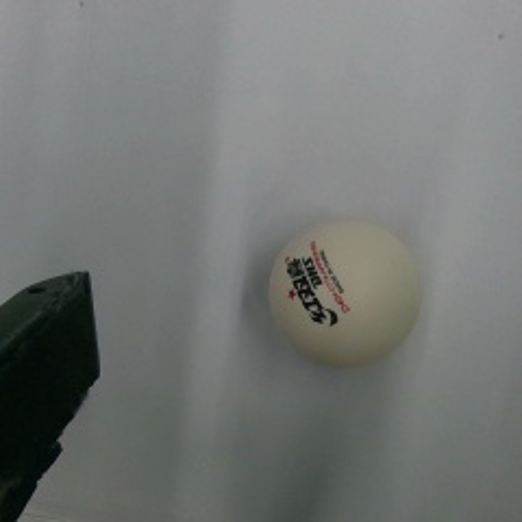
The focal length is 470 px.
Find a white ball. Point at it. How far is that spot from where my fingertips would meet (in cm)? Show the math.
Where the fingertips would meet: pixel (309, 292), depth ≈ 11.4 cm
White ball: pixel (344, 281), depth ≈ 11.4 cm
Forward = object depth − fingertip depth = 11.4 − 11.4 = 0.0 cm
Right of the fingertips ≈ 0.8 cm
Down from the fingertips ≈ -0.3 cm
Total distance = √(forward² + right² + down²) = √(0.0² + 0.8² + (-0.3)²) = 0.9 cm
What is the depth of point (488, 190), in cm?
14.7
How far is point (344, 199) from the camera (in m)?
0.152
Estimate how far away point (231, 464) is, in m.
0.167
